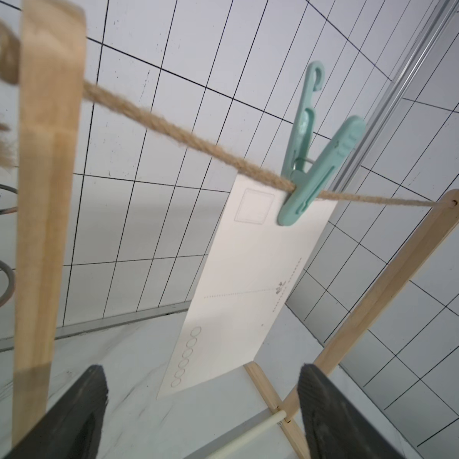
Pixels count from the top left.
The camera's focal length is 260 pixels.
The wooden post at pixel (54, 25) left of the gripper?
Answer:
yes
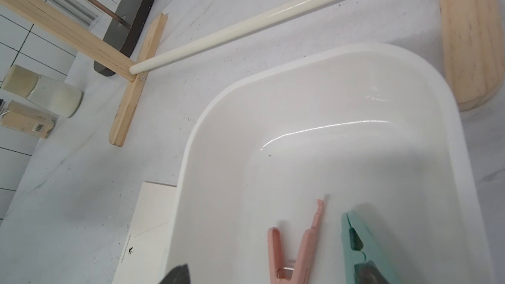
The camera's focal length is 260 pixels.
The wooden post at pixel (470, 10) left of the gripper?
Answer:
no
